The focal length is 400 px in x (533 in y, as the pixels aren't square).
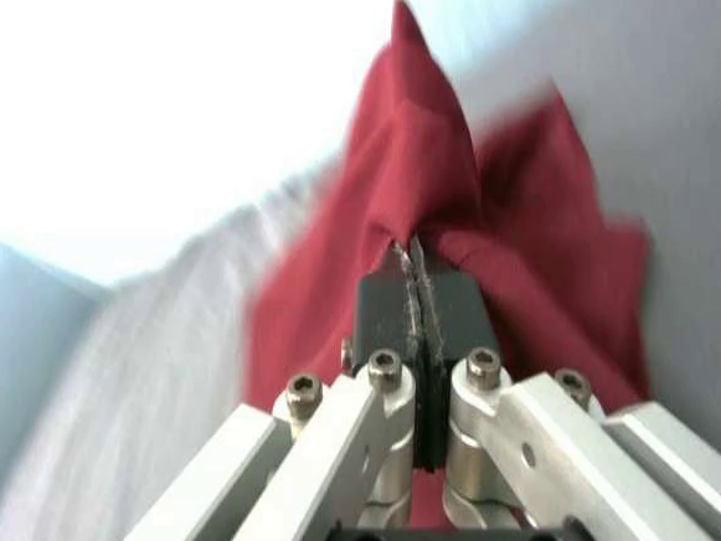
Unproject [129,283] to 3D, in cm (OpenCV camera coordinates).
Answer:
(-56.8, 2.4, 99.8)

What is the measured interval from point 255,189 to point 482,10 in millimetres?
426

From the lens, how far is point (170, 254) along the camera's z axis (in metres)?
0.903

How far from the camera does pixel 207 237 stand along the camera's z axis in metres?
0.786

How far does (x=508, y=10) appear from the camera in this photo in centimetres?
41.1

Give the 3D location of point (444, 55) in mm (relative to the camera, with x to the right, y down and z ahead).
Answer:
(97, -185, 459)

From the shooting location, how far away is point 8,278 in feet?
3.447

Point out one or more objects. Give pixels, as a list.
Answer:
- red garment (465, 181)

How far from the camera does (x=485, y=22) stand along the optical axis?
1.393 ft

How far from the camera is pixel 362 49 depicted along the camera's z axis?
480 mm

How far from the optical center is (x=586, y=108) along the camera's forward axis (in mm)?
303

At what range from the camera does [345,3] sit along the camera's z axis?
45.1 cm
